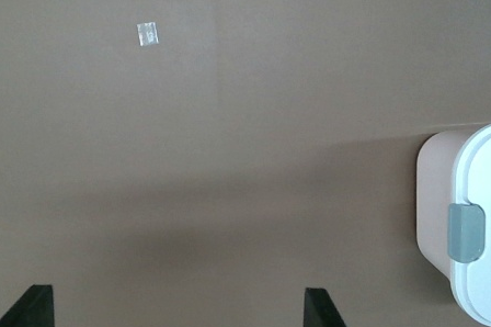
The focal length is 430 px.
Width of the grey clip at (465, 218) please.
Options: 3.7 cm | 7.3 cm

3.7 cm

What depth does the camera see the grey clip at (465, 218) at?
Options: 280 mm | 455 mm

455 mm

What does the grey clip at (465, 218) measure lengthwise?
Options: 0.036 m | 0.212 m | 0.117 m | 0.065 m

0.065 m

